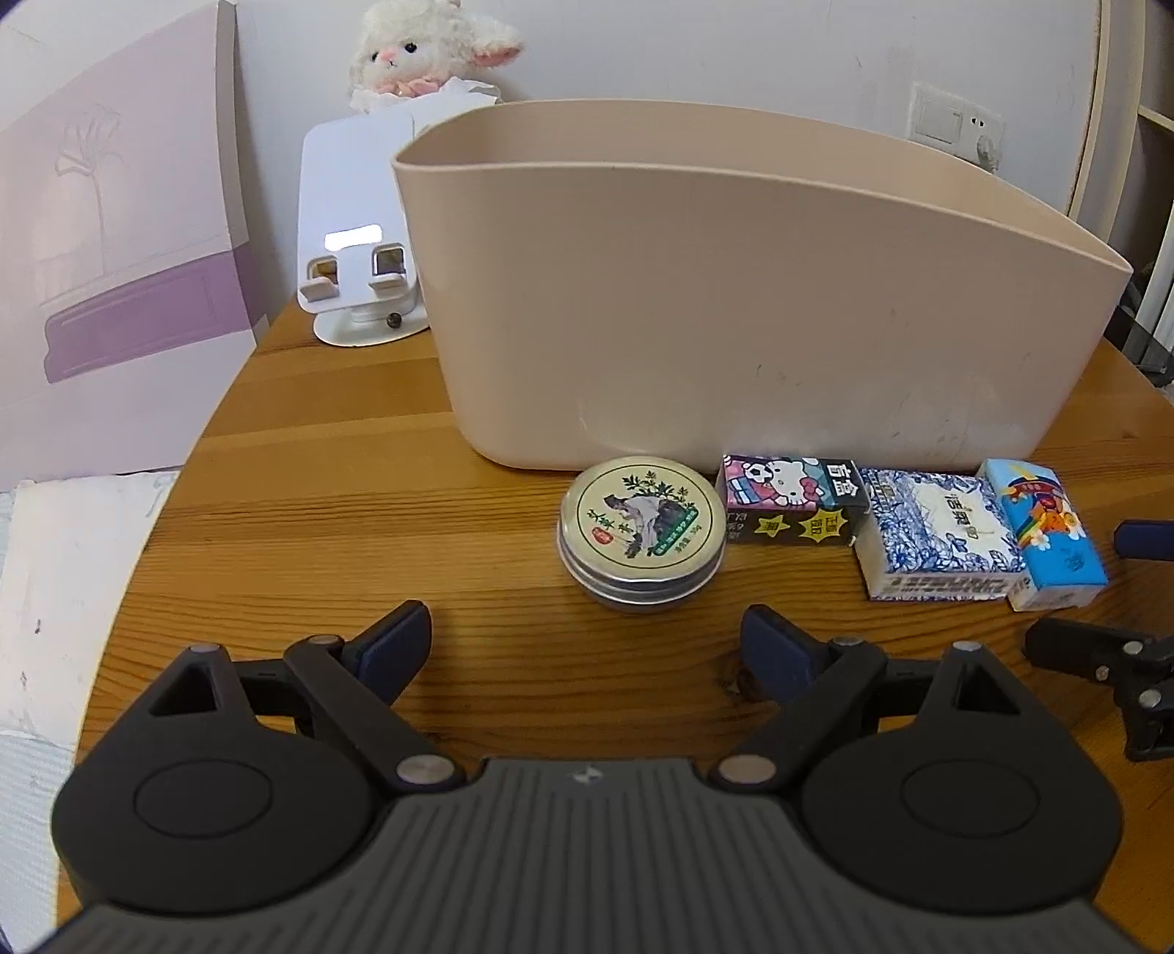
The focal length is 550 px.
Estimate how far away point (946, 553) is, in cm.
15.5
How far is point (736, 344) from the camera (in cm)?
15.3
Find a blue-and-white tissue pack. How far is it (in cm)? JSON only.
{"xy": [935, 534], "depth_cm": 16.0}
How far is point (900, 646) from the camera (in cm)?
15.6
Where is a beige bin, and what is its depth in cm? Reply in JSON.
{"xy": [687, 282], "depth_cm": 13.8}
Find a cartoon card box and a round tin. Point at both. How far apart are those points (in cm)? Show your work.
Cartoon card box: at (776, 498), depth: about 17.2 cm
Round tin: at (642, 525), depth: about 16.8 cm
Offset in the image plane: about 4.5 cm
Depth offset = 17.2 - 16.8 = 0.4 cm
Distance = sqrt(offset in the image plane^2 + depth offset^2) = sqrt(4.5^2 + 0.4^2) = 4.5 cm
